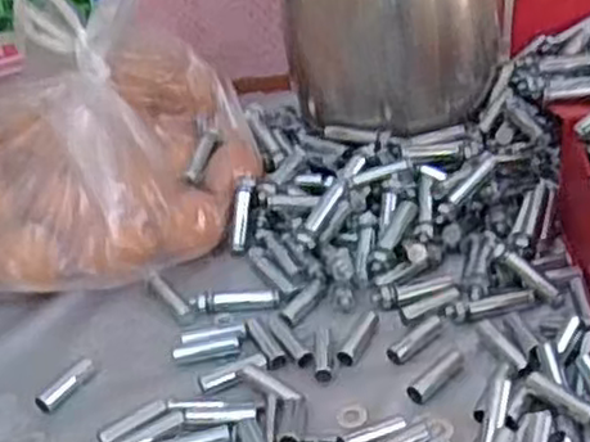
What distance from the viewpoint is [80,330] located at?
0.559 meters

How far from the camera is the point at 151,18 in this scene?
79.8cm

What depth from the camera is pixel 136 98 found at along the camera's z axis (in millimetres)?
654

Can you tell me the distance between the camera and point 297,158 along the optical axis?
0.651 m

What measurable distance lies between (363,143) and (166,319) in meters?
0.193

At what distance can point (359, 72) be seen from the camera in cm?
64.8

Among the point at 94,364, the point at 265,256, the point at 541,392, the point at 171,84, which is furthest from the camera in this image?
the point at 171,84

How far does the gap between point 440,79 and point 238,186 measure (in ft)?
0.553

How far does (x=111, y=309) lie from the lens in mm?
571

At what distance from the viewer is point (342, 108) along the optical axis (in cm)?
66.5

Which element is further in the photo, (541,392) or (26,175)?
(26,175)

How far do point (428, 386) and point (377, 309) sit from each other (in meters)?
0.068

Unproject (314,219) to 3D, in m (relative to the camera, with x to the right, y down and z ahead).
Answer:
(0.013, -0.001, 0.595)

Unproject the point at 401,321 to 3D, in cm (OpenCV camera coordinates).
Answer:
(6.4, 6.0, 53.1)

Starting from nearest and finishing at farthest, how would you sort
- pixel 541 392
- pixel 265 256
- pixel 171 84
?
pixel 541 392 < pixel 265 256 < pixel 171 84

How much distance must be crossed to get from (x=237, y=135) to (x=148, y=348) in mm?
194

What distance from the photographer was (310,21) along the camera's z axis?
2.114 ft

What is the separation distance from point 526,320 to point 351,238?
132mm

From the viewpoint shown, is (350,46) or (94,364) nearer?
(94,364)

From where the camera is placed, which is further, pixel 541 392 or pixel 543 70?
pixel 543 70

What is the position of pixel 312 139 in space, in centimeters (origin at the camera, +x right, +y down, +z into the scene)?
(1.4, -6.1, 67.3)

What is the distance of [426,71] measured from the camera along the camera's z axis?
2.130 ft

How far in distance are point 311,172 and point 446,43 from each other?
0.437 feet
